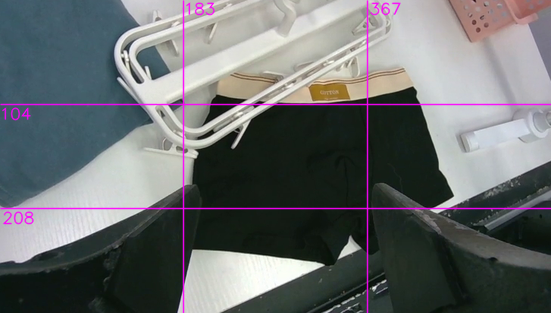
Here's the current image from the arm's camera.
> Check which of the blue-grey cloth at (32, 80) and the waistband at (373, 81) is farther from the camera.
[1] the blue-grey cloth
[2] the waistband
2
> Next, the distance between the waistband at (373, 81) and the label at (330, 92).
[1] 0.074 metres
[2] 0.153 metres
1
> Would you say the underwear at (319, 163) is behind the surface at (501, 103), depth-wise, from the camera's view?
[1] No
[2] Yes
1
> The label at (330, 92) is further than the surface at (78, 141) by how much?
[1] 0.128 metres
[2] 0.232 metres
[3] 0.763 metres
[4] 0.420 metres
1
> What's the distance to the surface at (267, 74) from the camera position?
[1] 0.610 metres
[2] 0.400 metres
2
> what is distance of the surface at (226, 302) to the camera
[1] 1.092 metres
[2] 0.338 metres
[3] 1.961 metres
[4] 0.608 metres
2
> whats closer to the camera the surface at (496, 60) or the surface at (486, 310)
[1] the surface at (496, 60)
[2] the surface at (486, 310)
2
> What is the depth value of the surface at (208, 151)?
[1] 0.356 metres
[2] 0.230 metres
1
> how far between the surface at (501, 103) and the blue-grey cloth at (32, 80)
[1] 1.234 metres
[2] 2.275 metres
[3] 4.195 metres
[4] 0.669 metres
4
